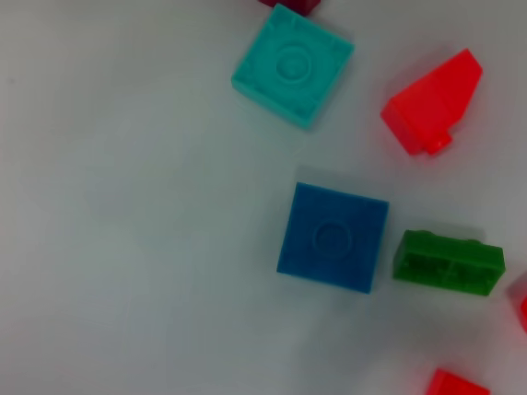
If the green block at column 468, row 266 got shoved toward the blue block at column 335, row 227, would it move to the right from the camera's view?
no
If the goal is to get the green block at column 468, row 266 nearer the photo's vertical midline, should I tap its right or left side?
right
